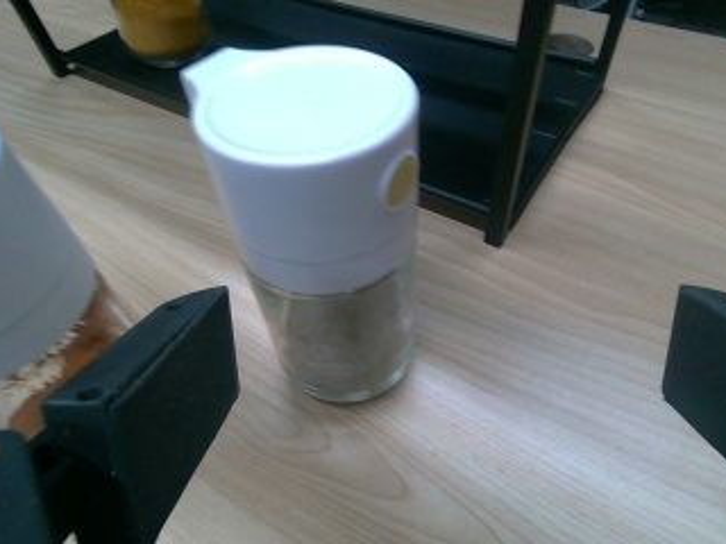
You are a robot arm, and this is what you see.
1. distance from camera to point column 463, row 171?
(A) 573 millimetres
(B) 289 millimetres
(B)
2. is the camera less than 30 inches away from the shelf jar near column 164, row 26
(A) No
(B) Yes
(B)
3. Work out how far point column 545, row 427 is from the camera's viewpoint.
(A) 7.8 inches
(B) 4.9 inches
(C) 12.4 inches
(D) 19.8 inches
(A)
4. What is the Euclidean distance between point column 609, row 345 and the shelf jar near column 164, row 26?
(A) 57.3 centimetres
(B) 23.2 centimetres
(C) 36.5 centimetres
(C)
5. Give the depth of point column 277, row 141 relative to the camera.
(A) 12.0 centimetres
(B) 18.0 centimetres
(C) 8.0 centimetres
(A)
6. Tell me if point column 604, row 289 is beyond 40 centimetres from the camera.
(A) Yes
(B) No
(B)
